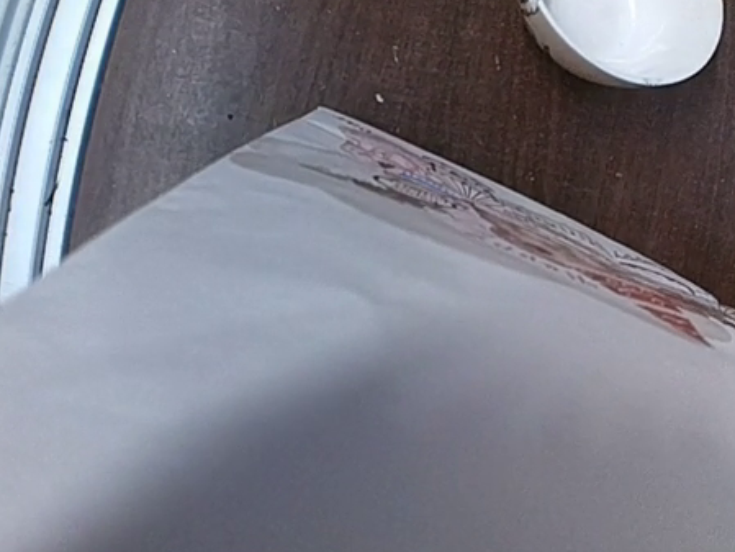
Q1. How much distance separates the camera from pixel (66,194)? (in inches) Tell me briefly.
A1. Estimated at 10.9 inches.

Q2. How long would a straight line from pixel (66,194) to pixel (498,115) be? (in inches) Answer in a sentence.
A2. The distance is about 9.5 inches.

Q3. Estimate how far from the lens pixel (498,115) is. (in inches) Answer in a sentence.
A3. The depth is 11.4 inches.

Q4. How far apart are pixel (12,272) and pixel (241,104) in real space, point to point? (in inches) Tell me briefly.
A4. Around 6.5 inches, point to point.

Q5. Please report the distance between the lens and pixel (89,215). (in inches) Tell me briefly.
A5. Estimated at 11.0 inches.

